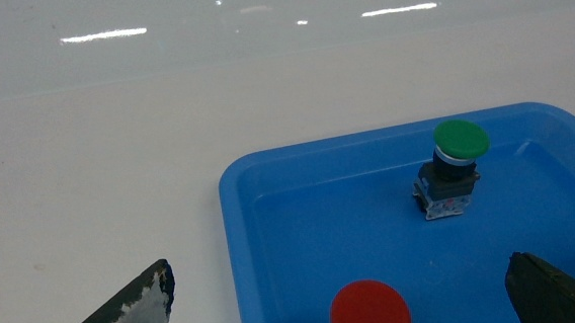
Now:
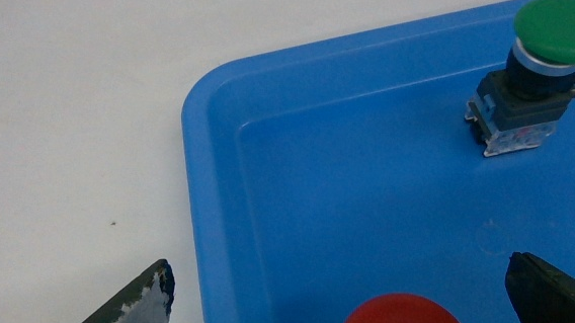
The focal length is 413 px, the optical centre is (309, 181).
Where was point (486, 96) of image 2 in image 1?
[423, 179]
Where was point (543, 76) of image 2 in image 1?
[454, 166]
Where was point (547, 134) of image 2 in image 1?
[465, 204]
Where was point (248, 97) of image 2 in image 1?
[262, 178]
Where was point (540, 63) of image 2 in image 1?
[451, 158]
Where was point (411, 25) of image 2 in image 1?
[373, 132]
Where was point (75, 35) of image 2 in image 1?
[125, 133]
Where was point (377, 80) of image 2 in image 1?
[351, 168]
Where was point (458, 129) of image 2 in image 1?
[407, 202]
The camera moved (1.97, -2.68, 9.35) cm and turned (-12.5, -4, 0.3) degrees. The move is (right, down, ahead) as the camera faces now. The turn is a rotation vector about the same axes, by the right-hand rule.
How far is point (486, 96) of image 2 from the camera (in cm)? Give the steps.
Match in image 1: (423, 179)
Lens distortion: small
With the camera's turn undone = (423, 179) rotated by (12.5, 4, -0.3) degrees = (458, 85)
Disparity in x = 458 - 486 = -28 px
Pixels from centre = 458 - 309 = 149 px
Depth = (focal length * move right - pixels from centre * move ahead) / disparity = (413 * 1.97 - 149 * 9.35) / (-28) = (813.61 - 1393.15) / (-28) = -579.54 / (-28) = 20.7 cm
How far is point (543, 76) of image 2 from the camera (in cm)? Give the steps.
Match in image 1: (454, 166)
Lens distortion: small
With the camera's turn undone = (454, 166) rotated by (12.5, 4, -0.3) degrees = (493, 71)
Disparity in x = 493 - 543 = -50 px
Pixels from centre = 493 - 309 = 184 px
Depth = (focal length * move right - pixels from centre * move ahead) / disparity = (413 * 1.97 - 184 * 9.35) / (-50) = (813.61 - 1720.4) / (-50) = -906.79 / (-50) = 18.1 cm
